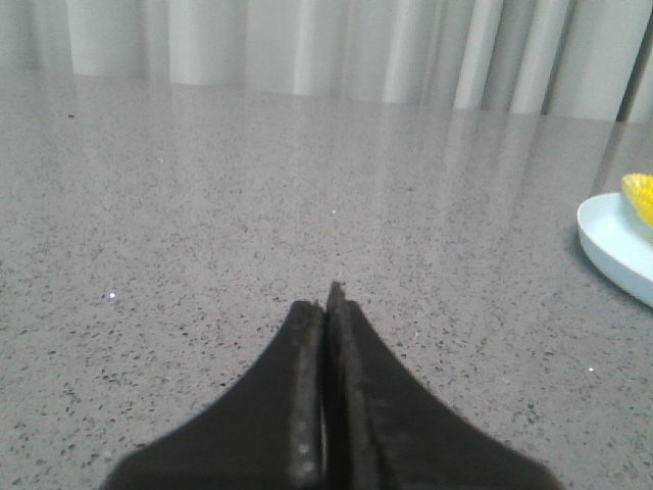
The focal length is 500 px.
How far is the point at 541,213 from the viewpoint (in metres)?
0.40

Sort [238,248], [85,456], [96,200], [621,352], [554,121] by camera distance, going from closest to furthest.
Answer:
[85,456] → [621,352] → [238,248] → [96,200] → [554,121]

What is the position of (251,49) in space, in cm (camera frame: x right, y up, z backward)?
(-10.8, 24.5, -71.3)

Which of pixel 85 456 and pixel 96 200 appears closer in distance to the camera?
pixel 85 456

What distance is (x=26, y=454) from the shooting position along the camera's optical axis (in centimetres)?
16.8

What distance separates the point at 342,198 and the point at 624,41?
0.56 m

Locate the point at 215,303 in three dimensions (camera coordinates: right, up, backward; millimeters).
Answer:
(-56, -41, -252)

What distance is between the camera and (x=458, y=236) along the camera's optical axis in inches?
13.63

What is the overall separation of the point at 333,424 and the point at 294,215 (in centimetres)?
26.4

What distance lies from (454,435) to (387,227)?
28.4 cm

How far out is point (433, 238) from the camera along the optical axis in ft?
1.12

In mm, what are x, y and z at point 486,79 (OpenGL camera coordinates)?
(230, 208, -730)

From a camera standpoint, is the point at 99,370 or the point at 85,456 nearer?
the point at 85,456

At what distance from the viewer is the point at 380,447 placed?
0.210 ft

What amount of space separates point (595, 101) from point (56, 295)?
75.4 centimetres

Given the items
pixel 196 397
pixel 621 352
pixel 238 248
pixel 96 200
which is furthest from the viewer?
pixel 96 200

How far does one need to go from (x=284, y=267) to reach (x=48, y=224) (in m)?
0.15

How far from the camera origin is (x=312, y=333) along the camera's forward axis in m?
0.10

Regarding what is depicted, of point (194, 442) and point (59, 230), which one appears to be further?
point (59, 230)

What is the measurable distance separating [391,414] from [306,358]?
0.89 inches

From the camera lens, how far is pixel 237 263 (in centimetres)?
28.9

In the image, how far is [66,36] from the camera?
0.69m

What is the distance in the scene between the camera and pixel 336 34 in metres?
0.70
